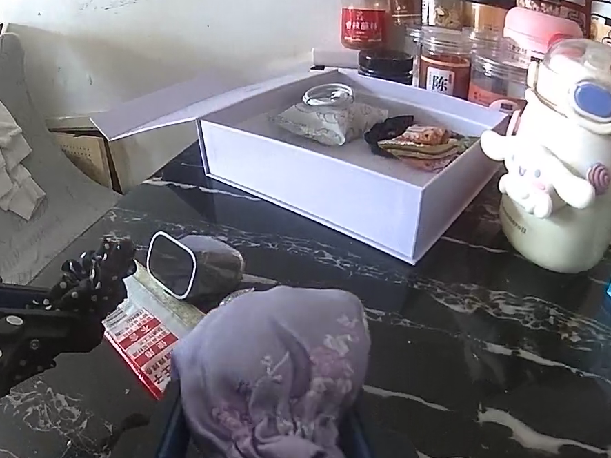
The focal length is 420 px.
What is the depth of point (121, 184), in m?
1.05
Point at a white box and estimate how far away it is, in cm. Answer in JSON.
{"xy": [389, 204], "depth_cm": 27.4}
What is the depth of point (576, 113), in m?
0.19
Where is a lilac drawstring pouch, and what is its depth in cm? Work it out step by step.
Pixel: (270, 369)
Edges: (181, 401), (347, 410)
Apparent span = sqrt((347 - 181)^2 + (410 - 401)^2) = 166 px
True span ≈ 4.1 cm
Distance from the camera = focal length * true span / apparent span = 420 * 4.1 / 166 = 10.4 cm
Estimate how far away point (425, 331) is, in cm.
24.2
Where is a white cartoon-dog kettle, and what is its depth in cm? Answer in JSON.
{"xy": [573, 158], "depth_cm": 20.1}
